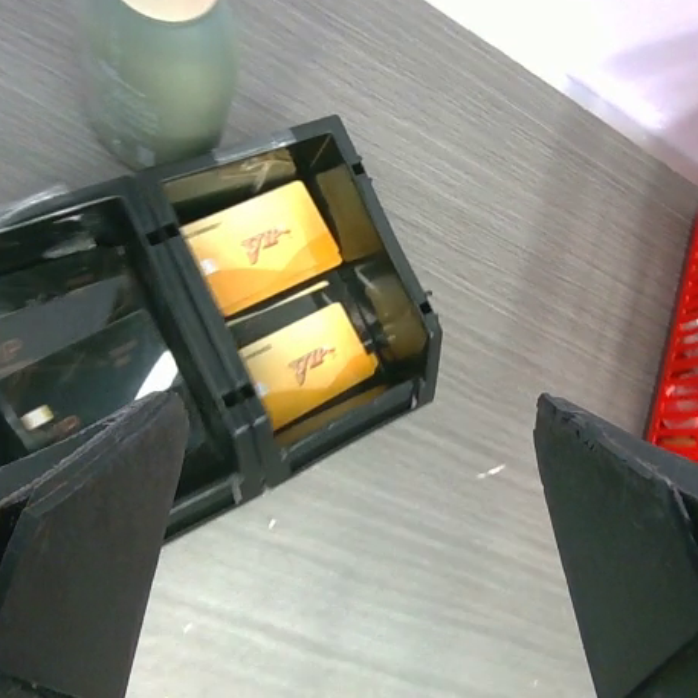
* **the yellow card at (264, 246) camera depth:** 37 centimeters
* **lateral correction for the yellow card at (264, 246):** 6 centimeters to the left
